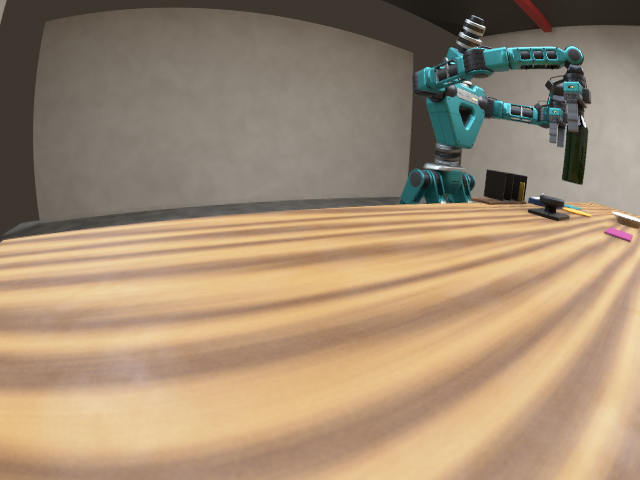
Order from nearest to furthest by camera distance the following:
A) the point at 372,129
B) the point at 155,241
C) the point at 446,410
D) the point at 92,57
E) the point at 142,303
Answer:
the point at 446,410, the point at 142,303, the point at 155,241, the point at 92,57, the point at 372,129

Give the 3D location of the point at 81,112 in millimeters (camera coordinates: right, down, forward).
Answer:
(-3445, -1842, 2981)

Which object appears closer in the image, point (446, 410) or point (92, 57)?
point (446, 410)

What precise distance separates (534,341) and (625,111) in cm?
443.2

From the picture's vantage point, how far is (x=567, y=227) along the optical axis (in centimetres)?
45.1

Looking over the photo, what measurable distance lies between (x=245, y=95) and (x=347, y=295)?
15.276 ft

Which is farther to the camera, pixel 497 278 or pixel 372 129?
pixel 372 129

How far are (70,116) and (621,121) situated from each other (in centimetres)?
743.7

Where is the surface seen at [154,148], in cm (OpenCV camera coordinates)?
(-242.2, -133.9, 369.6)

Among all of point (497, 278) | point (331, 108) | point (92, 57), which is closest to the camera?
point (497, 278)

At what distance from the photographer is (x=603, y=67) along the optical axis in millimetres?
2048

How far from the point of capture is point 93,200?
11.292 ft

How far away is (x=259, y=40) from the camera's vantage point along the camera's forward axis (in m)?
3.870

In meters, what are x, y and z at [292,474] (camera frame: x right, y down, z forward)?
(-0.008, 0.071, 0.069)

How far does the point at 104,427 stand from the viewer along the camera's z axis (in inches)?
2.76

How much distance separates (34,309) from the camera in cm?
12.4

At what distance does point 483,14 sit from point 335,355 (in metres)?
4.896

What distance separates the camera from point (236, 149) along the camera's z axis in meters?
4.282

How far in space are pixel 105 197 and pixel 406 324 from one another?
471.6 cm

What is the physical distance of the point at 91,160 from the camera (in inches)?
128.82

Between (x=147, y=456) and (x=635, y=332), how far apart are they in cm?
28.6

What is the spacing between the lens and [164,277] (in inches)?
7.62

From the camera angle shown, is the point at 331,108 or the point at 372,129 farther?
the point at 372,129
